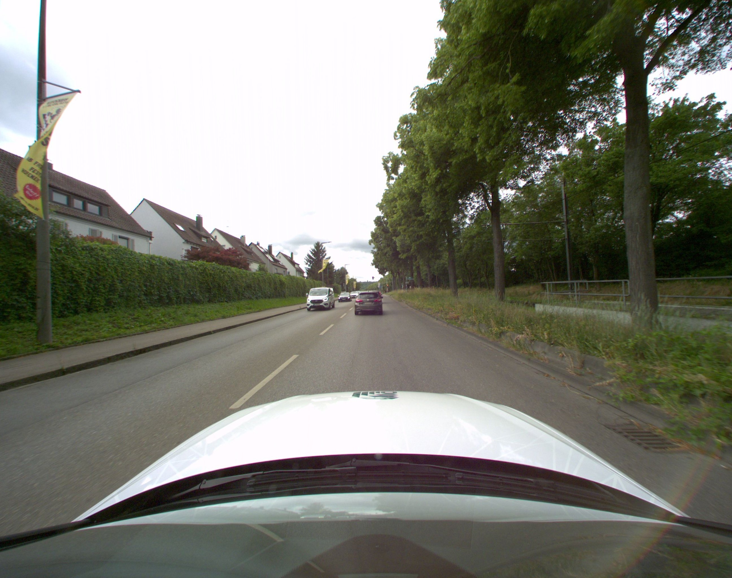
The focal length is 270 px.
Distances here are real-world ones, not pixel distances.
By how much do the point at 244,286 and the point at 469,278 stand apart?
43.1 metres

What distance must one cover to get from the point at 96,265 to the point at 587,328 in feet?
55.2

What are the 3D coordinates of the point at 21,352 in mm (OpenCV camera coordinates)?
(-9412, 1715, 7367)

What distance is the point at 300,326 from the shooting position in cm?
1281

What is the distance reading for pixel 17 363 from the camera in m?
6.57

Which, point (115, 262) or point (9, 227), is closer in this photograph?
point (9, 227)

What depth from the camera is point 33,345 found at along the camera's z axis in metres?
7.81

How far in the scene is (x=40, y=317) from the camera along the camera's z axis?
31.1 ft

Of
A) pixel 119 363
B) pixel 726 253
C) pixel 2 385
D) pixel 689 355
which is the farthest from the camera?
pixel 726 253

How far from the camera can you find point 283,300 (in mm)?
32092

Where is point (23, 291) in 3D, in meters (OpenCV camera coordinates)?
(-11.61, 0.13, 9.14)

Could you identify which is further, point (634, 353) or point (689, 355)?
point (634, 353)

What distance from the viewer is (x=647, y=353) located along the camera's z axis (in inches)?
154

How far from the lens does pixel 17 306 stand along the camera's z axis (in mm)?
8877

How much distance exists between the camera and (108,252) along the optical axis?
12.1m

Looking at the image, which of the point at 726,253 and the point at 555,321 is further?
the point at 726,253

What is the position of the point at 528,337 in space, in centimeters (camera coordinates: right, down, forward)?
(356, 112, 620)

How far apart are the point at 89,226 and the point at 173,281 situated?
13310 millimetres

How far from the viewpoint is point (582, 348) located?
4784 mm

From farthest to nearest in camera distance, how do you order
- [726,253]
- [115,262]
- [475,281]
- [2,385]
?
[475,281]
[726,253]
[115,262]
[2,385]

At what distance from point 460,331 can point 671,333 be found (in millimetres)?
6204

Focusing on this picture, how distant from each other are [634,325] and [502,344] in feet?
8.81

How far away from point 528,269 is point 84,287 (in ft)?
140
